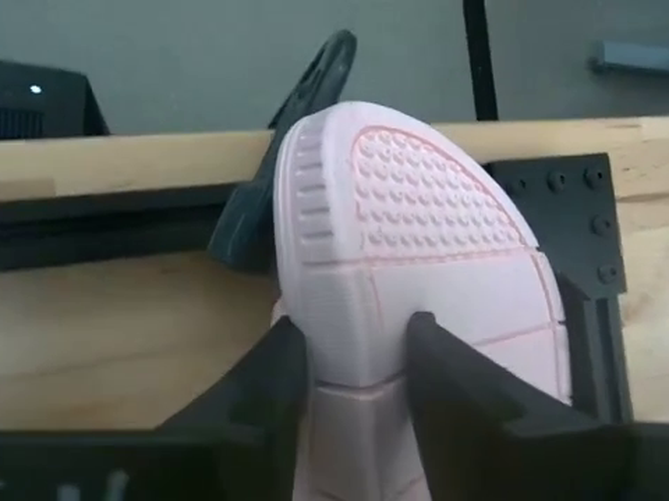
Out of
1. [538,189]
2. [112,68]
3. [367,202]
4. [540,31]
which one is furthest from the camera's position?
[540,31]

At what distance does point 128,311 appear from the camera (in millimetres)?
131

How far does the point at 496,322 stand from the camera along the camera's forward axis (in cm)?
12.7

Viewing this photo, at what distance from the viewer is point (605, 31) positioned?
138.2 cm

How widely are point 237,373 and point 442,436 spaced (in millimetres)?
37

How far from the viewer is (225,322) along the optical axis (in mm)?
143

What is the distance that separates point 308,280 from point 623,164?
0.565 ft

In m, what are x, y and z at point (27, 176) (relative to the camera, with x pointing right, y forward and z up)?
(-0.085, 0.119, 0.021)

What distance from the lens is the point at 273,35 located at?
1.01 meters

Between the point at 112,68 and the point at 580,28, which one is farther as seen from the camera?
the point at 580,28

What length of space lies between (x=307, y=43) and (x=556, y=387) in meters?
1.05

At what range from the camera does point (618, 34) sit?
1.40m

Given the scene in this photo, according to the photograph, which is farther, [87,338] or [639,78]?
[639,78]

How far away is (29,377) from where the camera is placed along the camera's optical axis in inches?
4.82

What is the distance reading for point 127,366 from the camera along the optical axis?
0.431ft

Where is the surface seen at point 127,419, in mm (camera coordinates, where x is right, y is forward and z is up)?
(-63, 133, -52)

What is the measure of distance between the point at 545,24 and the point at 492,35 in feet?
0.64
